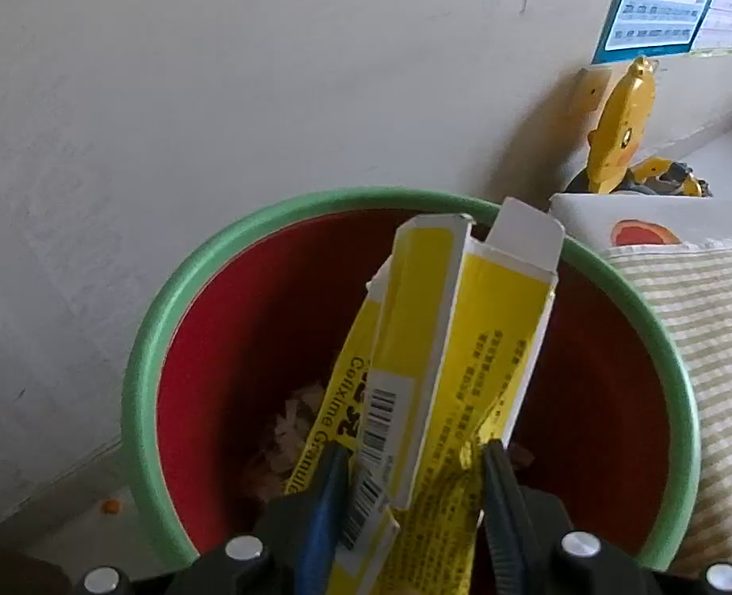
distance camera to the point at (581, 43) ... 55.1 centimeters.
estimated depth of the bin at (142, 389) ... 17.4 centimeters.
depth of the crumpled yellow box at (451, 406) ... 10.9 centimeters.
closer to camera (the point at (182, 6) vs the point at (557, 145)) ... The point at (182, 6).
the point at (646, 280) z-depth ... 26.9 centimeters.
